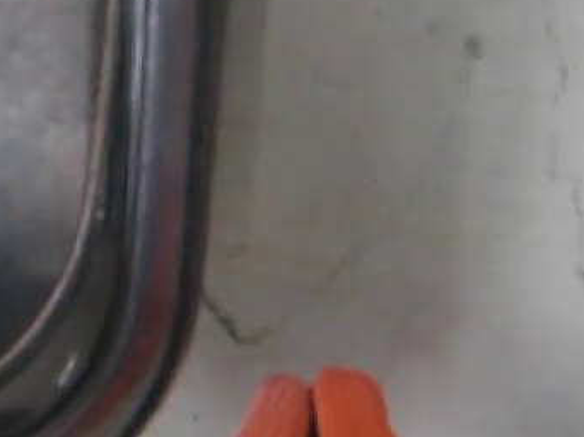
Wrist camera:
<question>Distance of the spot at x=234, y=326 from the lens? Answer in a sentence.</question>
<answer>The spot at x=234, y=326 lies at roughly 17.6 cm from the camera.</answer>
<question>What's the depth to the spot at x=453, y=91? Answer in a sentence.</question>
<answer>The spot at x=453, y=91 appears at a camera distance of 16.2 cm.</answer>
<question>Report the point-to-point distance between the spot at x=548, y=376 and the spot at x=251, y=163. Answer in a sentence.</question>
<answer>The estimated distance from the spot at x=251, y=163 to the spot at x=548, y=376 is 7.2 cm.</answer>
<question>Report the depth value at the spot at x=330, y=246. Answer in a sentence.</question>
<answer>The spot at x=330, y=246 has a depth from the camera of 16.9 cm.</answer>
